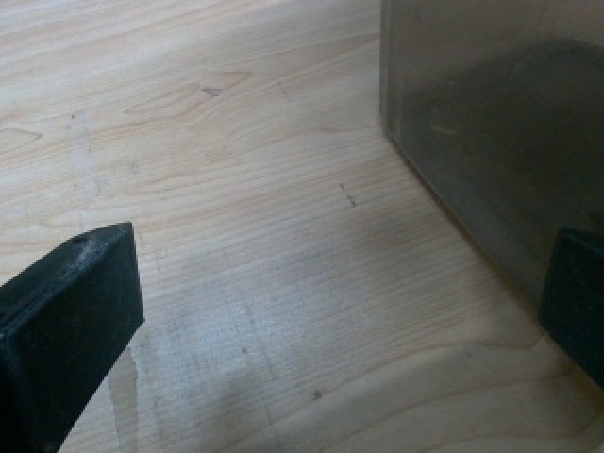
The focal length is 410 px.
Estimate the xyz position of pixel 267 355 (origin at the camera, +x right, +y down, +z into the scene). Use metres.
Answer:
(-0.011, 0.041, 0.129)

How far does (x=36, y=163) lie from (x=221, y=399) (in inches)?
5.20

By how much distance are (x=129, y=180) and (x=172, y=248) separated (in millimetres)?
40

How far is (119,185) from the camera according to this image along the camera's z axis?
0.17 meters

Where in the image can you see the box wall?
(544, 121)

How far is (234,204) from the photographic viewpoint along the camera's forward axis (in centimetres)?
15.9

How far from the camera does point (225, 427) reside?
0.12m

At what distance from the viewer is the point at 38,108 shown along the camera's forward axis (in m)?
0.20

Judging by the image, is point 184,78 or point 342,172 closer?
point 342,172

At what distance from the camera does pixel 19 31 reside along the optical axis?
22.9 cm

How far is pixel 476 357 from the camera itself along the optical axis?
126mm

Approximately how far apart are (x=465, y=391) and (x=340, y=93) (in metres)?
0.13

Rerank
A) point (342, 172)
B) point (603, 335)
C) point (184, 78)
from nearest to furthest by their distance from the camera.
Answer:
point (603, 335)
point (342, 172)
point (184, 78)

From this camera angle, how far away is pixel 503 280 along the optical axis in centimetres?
13.7

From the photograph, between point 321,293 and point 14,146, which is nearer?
point 321,293

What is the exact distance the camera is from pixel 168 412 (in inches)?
4.81

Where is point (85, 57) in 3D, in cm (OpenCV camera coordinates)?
(-11.3, -8.8, 21.3)

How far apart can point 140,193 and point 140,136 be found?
3.2 centimetres
